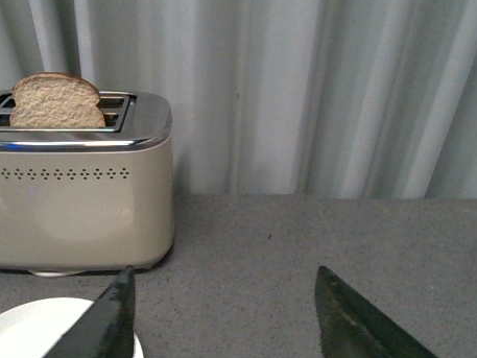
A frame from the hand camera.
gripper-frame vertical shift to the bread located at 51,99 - down by 76 mm
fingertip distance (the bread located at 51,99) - 395 mm
